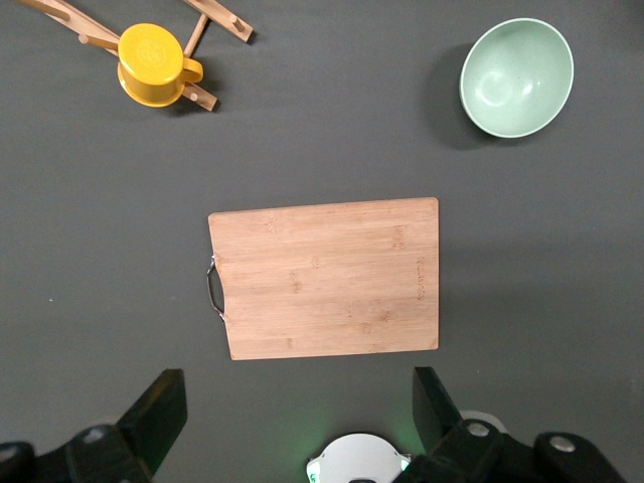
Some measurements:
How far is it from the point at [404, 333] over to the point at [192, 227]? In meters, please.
About 0.361m
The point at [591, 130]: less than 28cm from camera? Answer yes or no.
No
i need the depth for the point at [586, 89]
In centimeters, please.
About 51.9cm
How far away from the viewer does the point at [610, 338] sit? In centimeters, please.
About 61.1cm
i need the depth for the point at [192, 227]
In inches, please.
About 23.0in
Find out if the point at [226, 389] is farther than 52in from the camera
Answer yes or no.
No
